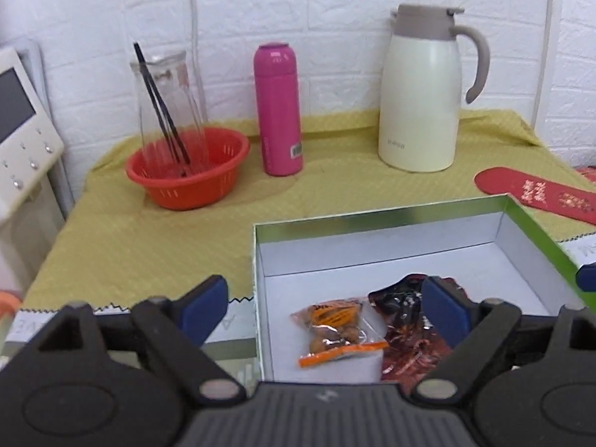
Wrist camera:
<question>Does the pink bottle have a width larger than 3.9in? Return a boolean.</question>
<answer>False</answer>
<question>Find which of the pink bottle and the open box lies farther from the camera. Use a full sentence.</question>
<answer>Depth comparison of the pink bottle and the open box: the farther is the pink bottle.</answer>
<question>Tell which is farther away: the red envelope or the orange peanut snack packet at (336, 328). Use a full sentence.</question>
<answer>In this photo, of the red envelope and the orange peanut snack packet at (336, 328), the more distant one is the red envelope.</answer>
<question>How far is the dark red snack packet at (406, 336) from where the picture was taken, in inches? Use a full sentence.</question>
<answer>From the viewpoint of this photo, the dark red snack packet at (406, 336) is 11.4in away.</answer>
